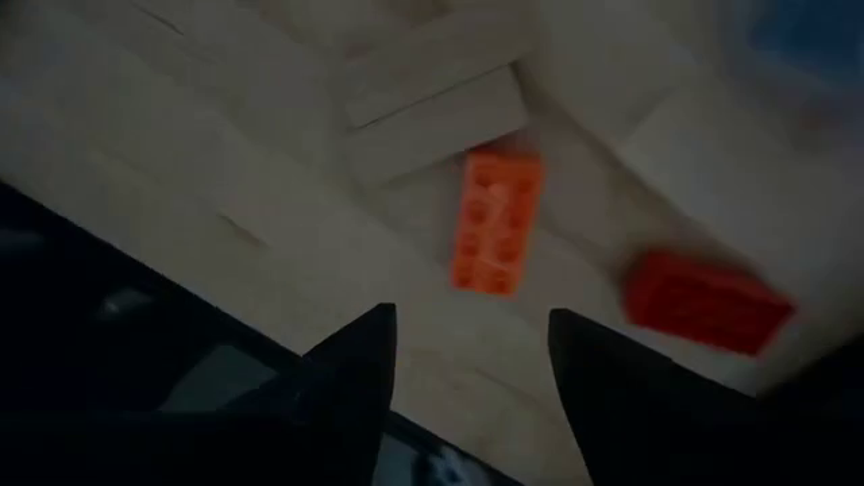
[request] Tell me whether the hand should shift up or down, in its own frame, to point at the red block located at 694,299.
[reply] Down.
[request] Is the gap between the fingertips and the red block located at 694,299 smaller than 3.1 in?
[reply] No.
